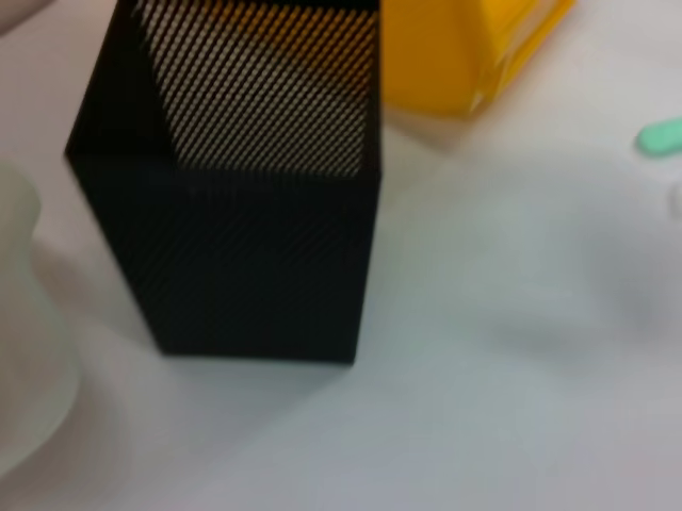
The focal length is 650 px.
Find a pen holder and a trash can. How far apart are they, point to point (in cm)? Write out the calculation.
Pen holder: at (257, 213), depth ≈ 15.9 cm
Trash can: at (261, 256), depth ≈ 17.5 cm
Offset across the image ≈ 1.0 cm
Depth offset = 17.5 - 15.9 = 1.6 cm
Total distance = sqrt(offset across the image^2 + depth offset^2) = sqrt(1.0^2 + 1.6^2) = 1.9 cm
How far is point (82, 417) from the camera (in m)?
0.223
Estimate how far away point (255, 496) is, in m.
0.211
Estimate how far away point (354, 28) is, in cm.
19.5
